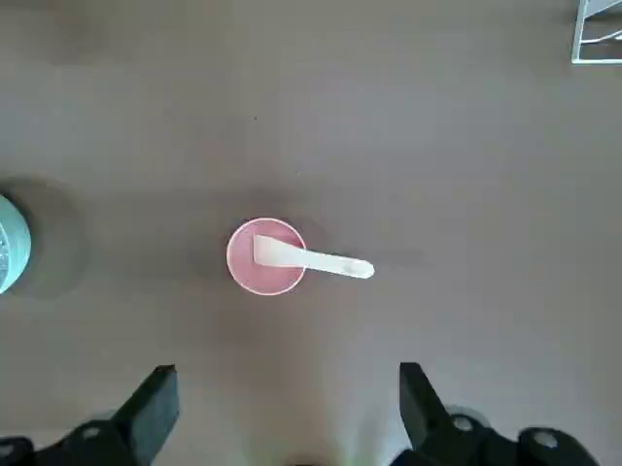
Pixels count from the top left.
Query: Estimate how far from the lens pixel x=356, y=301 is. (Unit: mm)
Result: 633 millimeters
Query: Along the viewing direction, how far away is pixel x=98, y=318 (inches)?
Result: 25.4 inches
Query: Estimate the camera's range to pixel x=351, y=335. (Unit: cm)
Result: 64.7 centimeters
